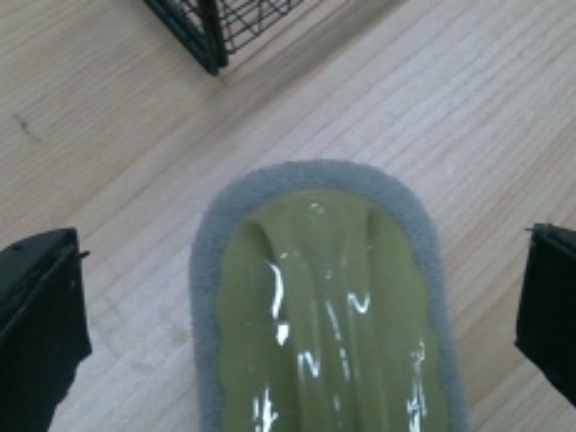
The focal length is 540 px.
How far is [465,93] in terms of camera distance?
20.9 cm

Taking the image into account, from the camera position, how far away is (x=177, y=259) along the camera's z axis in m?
0.191

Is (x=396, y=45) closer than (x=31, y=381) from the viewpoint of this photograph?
No

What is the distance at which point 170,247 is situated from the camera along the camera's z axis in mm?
192

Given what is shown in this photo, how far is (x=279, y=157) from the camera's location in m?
0.201

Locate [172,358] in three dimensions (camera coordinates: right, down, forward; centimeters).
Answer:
(-4.0, 4.9, 18.2)

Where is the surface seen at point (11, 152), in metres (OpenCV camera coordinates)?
(-0.107, -0.025, 0.201)

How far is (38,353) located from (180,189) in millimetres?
125

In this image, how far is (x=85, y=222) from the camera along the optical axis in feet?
0.638

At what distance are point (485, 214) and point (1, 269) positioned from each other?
164 mm

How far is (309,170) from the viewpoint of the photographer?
19.7cm

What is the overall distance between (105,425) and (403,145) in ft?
0.474

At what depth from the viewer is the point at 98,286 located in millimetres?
188

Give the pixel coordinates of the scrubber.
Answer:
[333, 361]

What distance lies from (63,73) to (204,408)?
0.140 meters

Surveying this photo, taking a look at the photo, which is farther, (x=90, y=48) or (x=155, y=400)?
(x=90, y=48)

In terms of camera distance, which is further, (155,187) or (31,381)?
(155,187)

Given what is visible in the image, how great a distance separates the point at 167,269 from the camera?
19.0 centimetres
